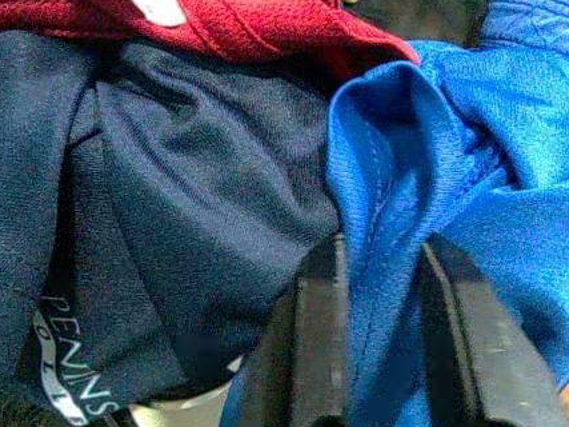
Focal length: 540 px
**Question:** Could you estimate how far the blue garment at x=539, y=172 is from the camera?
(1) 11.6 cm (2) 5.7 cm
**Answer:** 1

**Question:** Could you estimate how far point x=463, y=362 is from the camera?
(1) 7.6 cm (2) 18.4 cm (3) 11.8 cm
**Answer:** 1

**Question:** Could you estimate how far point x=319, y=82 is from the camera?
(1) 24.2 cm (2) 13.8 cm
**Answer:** 2

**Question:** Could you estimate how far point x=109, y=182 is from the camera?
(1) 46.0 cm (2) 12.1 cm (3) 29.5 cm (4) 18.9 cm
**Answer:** 2

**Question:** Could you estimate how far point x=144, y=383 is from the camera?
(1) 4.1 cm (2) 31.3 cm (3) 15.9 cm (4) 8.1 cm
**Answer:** 3

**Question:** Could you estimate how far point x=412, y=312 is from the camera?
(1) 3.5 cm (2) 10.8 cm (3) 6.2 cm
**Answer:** 2

